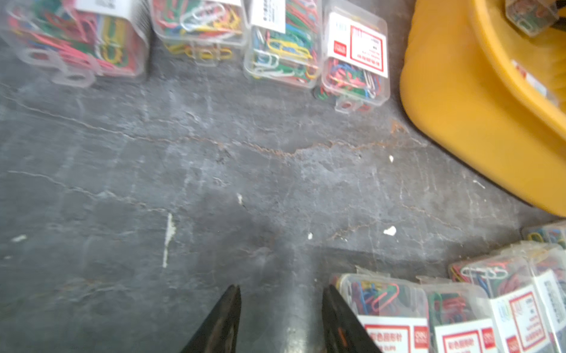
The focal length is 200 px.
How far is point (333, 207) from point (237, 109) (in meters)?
0.089

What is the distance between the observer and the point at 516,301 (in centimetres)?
13.5

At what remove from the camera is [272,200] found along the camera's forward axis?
0.415 feet

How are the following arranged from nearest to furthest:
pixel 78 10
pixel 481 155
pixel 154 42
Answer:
pixel 78 10 < pixel 154 42 < pixel 481 155

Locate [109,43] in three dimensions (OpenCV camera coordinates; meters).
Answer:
(-0.085, -0.061, 0.099)

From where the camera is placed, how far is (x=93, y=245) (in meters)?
0.096

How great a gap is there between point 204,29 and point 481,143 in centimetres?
19.6

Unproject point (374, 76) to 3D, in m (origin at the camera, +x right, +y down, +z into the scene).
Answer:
(0.065, -0.066, 0.143)

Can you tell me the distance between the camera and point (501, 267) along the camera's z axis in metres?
0.143

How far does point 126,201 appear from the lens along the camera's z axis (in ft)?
0.340

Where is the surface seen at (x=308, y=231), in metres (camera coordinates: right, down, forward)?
(0.016, 0.033, 0.129)

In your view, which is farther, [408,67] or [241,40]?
[408,67]

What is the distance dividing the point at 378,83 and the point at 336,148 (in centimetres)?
5.2

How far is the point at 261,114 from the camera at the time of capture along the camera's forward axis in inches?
5.39

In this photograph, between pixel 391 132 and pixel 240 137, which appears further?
pixel 391 132

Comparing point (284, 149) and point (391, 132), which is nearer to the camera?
point (284, 149)

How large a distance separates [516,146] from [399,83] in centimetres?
9.4

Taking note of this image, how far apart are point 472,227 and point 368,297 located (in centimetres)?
13.3

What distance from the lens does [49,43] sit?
3.61 inches

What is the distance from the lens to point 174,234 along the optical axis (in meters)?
0.107

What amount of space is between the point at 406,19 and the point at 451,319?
25.1 centimetres

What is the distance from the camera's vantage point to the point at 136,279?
98mm

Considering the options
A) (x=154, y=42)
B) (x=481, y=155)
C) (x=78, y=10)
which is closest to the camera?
(x=78, y=10)
